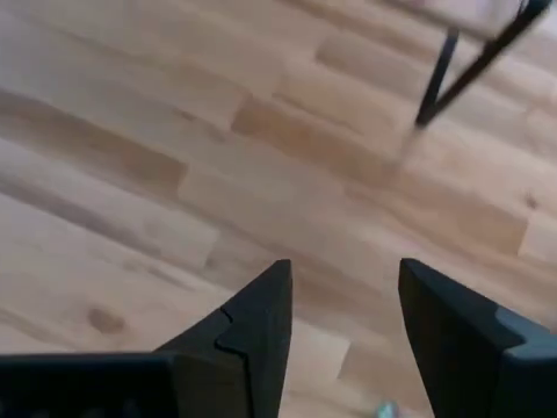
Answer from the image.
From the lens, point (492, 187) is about 0.337 m away.
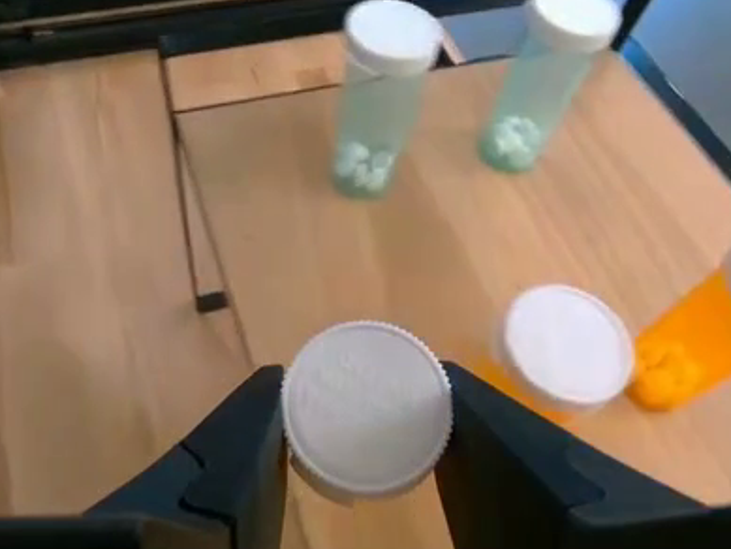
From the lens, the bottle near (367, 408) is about 0.091 m away.
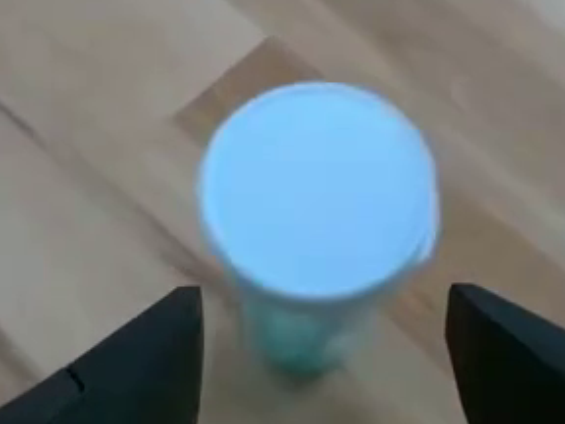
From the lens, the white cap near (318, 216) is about 0.070 m away.
